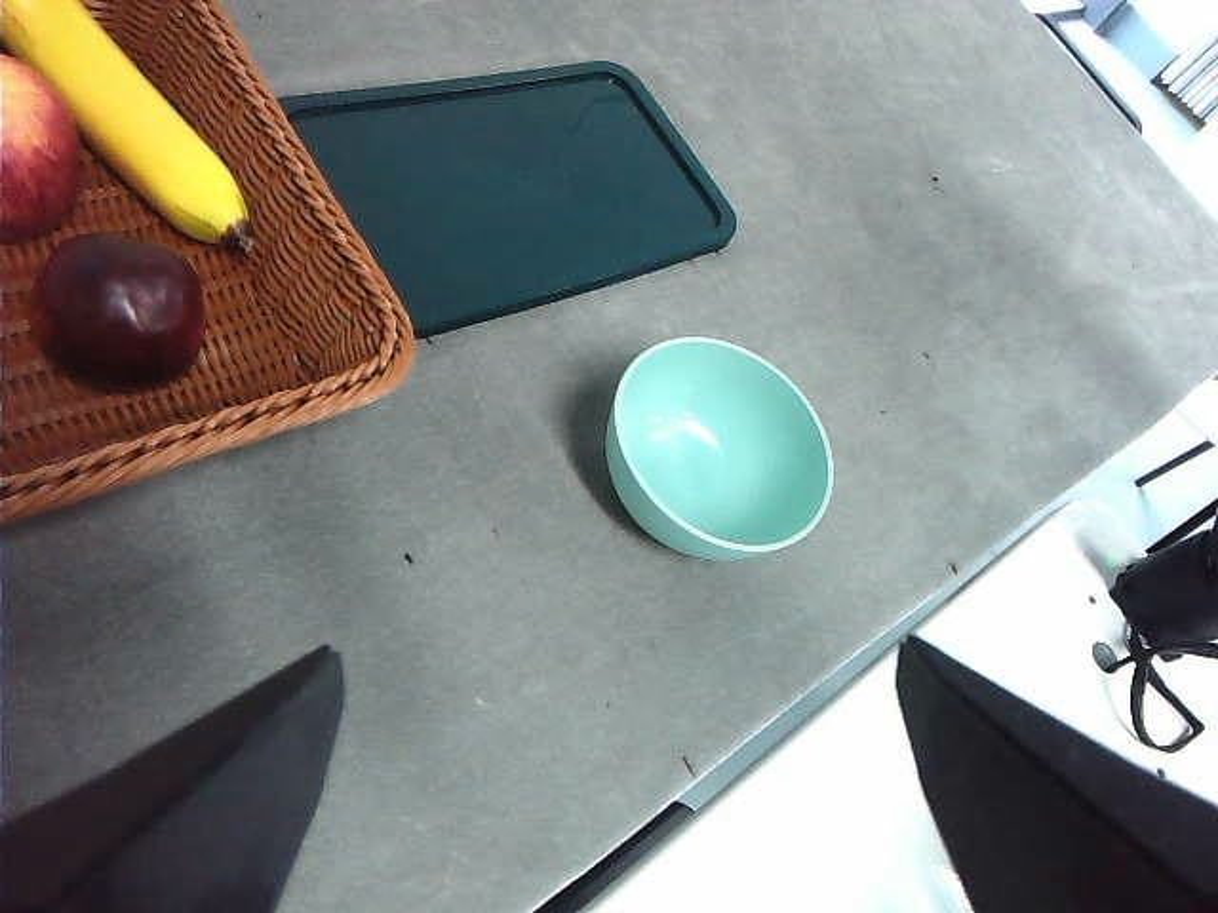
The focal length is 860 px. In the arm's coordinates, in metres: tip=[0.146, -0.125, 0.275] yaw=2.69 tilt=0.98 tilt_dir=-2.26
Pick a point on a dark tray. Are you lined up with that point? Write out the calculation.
Dark tray: at (501, 187)
Going straight down, the gripper lands at: (398, 896)
Offset right in the image ≈ 0.005 m
Offset up in the image ≈ 0.380 m
Image right, in the arm's axes = (cos(yaw), sin(yaw)) = (cos(2.69), sin(2.69)) = (-0.900, 0.436)
Image up, in the arm's axes = (-sin(yaw), cos(yaw)) = (-0.436, -0.900)
Move = offset right × image right + offset up × image up = 0.005 × (-0.900, 0.436) + 0.380 × (-0.436, -0.900) = (-0.170, -0.340) m
Target = tip + move = (0.146, -0.125) + (-0.170, -0.340) = (-0.024, -0.465) m
Distance to move = √((-0.170)² + (-0.340)²) = 0.380 m
Lined up (within 0.02 m)? 0.380 ≥ 0.02, so no
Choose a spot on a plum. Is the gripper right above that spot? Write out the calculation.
Plum: at (117, 307)
Going straight down, the gripper lands at: (398, 896)
Offset right in the image ≈ -0.139 m
Offset up in the image ≈ 0.183 m
Image right, in the arm's axes = (cos(yaw), sin(yaw)) = (cos(2.69), sin(2.69)) = (-0.900, 0.436)
Image up, in the arm's axes = (-sin(yaw), cos(yaw)) = (-0.436, -0.900)
Move = offset right × image right + offset up × image up = -0.139 × (-0.900, 0.436) + 0.183 × (-0.436, -0.900) = (0.045, -0.225) m
Target = tip + move = (0.146, -0.125) + (0.045, -0.225) = (0.191, -0.350) m
Distance to move = √(0.045² + (-0.225)²) = 0.229 m
Lined up (within 0.02 m)? 0.229 ≥ 0.02, so no
